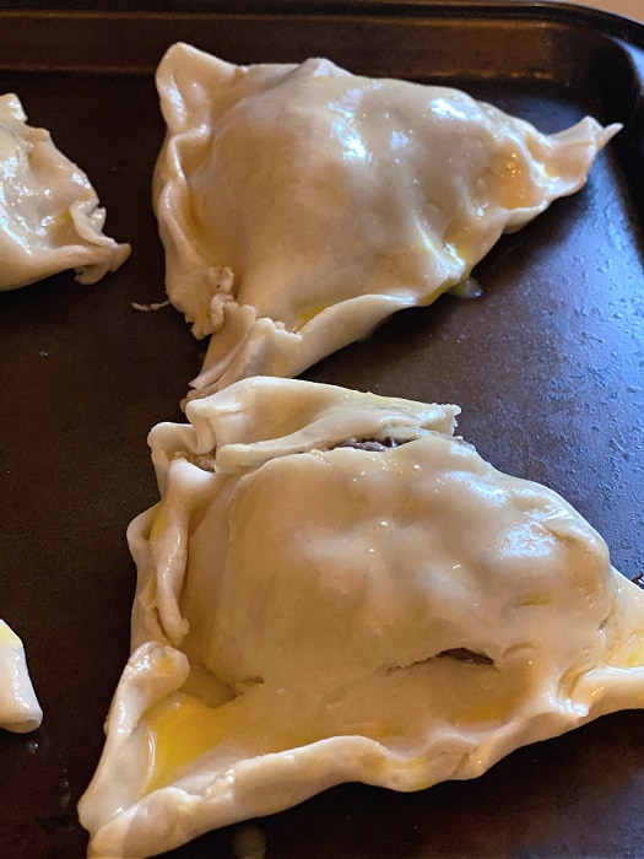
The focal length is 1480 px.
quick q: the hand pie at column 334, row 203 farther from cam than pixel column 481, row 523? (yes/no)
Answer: Yes.
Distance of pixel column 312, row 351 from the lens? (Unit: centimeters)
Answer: 39.4 cm.
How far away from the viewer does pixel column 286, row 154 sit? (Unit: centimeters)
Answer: 40.4 cm.
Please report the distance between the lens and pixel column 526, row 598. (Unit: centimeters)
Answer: 32.0 cm.
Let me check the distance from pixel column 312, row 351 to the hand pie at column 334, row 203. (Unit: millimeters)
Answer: 41 mm.
